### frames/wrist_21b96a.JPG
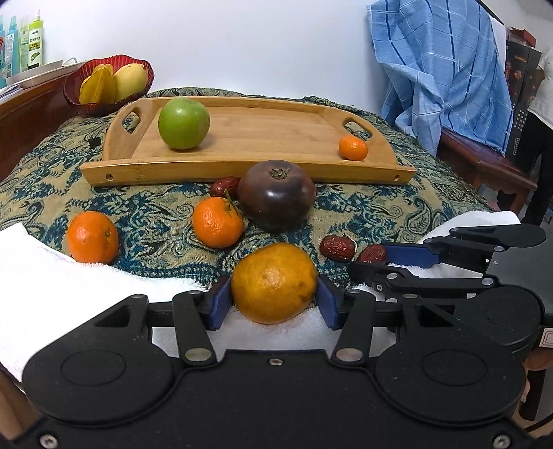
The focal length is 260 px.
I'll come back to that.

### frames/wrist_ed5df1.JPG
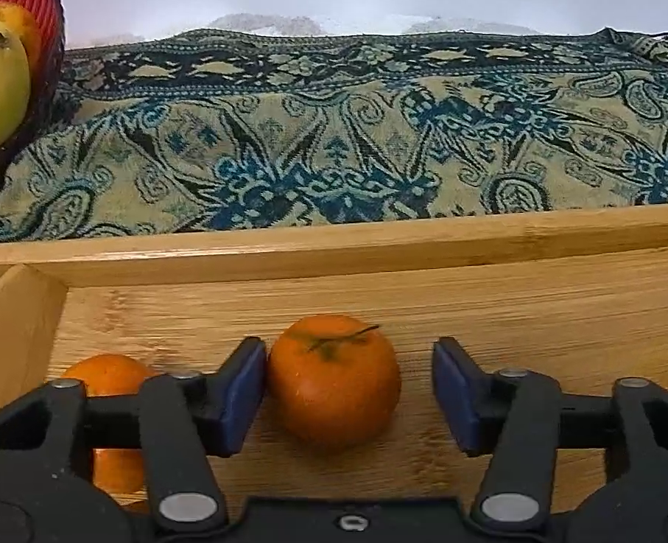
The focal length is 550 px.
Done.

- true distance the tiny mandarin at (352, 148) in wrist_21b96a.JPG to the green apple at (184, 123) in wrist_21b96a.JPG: 20.1cm
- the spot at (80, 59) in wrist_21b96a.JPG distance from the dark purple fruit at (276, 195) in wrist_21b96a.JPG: 82.9cm
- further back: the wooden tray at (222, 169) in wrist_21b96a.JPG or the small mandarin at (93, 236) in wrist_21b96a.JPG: The wooden tray
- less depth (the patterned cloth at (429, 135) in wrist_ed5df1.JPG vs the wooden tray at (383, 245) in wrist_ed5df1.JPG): The wooden tray
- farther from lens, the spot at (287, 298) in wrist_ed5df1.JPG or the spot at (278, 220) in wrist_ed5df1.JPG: The spot at (278, 220) in wrist_ed5df1.JPG
